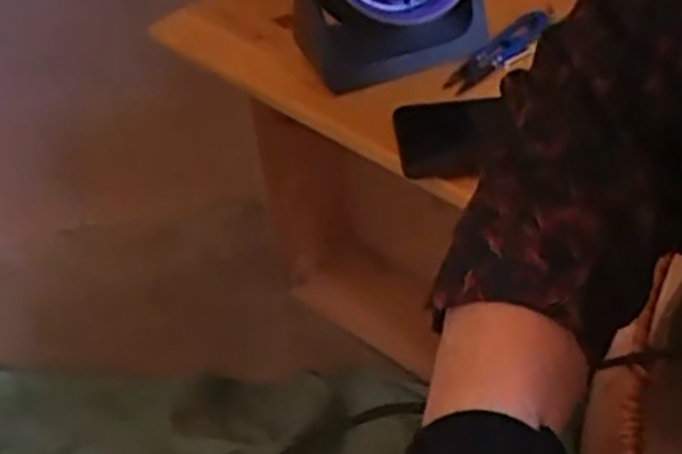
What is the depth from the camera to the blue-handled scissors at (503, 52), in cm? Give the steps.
Edge pixels: (449, 88), (547, 11)
Real size parallel to the image plane ≈ 10.0 cm
Size in the image = √((547 - 449)² + (88 - 11)²) = 125 px
Focal length ≈ 890 px
Depth = focal length × real size / size in the image = 890 × 10.0 / 125 = 71.2 cm
